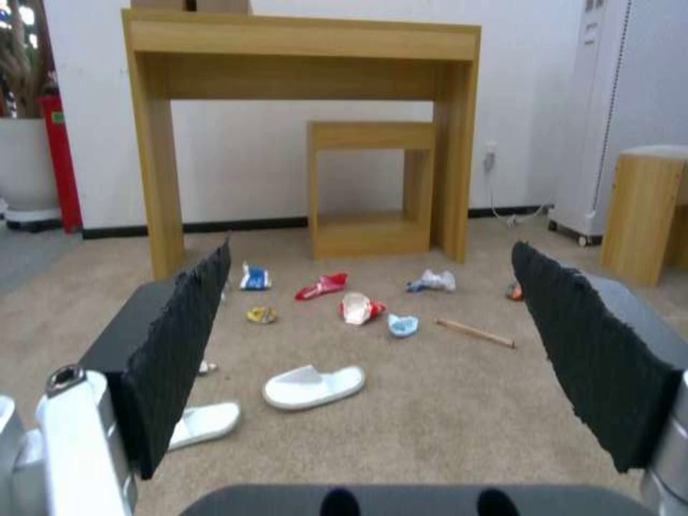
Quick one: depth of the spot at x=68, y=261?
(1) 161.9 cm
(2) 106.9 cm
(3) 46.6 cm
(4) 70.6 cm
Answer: 1
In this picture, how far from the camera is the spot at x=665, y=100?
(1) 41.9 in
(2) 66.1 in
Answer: 2
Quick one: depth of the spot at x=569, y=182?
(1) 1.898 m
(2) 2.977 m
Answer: 1
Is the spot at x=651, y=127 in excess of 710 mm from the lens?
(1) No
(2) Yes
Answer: 2
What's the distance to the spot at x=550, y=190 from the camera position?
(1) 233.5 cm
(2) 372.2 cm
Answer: 1
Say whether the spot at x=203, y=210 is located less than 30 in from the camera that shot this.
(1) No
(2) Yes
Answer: 1
